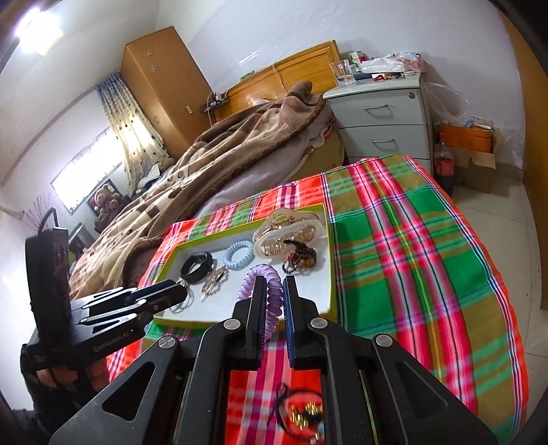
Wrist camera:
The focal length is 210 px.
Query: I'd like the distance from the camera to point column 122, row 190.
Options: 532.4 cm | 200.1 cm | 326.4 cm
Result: 200.1 cm
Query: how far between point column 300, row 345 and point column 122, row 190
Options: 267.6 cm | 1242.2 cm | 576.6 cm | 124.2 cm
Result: 267.6 cm
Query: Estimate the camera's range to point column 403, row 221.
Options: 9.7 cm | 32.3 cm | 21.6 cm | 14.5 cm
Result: 21.6 cm
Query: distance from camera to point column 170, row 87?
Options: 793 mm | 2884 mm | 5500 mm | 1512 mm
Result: 1512 mm
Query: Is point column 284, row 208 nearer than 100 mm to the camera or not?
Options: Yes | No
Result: No
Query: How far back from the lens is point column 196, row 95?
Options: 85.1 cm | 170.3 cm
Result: 170.3 cm
